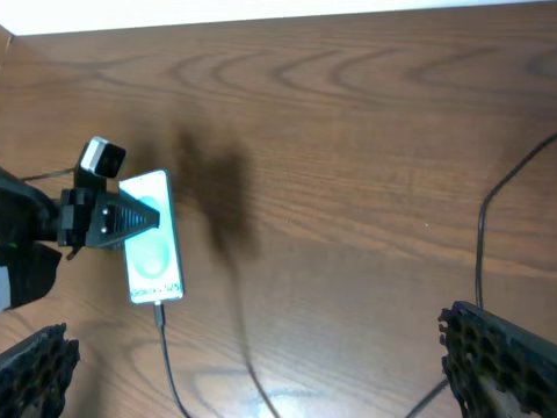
Input: Say which is more distant from the camera: the spot at pixel (93, 100) or the spot at pixel (391, 164).
Output: the spot at pixel (93, 100)
Input: Pick the nearer of the spot at pixel (425, 230) and the spot at pixel (261, 37).
Output: the spot at pixel (425, 230)
Input: Judging from the image, how far is the spot at pixel (93, 100) from the spot at pixel (391, 164)? No need to be exact.
Output: 563 millimetres
Input: How much distance separates the camera from the spot at pixel (268, 98)? No need to be exact.
Output: 583 millimetres
Input: Camera distance of the spot at pixel (186, 239)? No need to be exact.
Output: 561 millimetres
Input: Tell me the distance between the spot at pixel (197, 201) and the spot at pixel (261, 37). No need to be exact.
Output: 290 millimetres
Input: what is distance of the spot at pixel (197, 201) to the camera
No need to be exact.
Output: 573 millimetres
